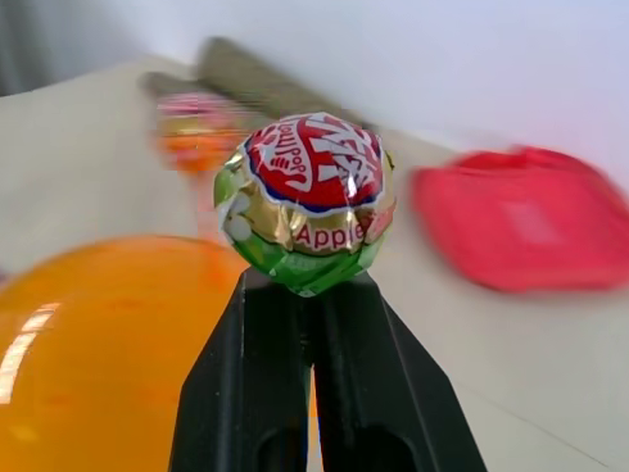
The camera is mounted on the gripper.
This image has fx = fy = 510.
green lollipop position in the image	[306, 200]
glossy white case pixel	not visible
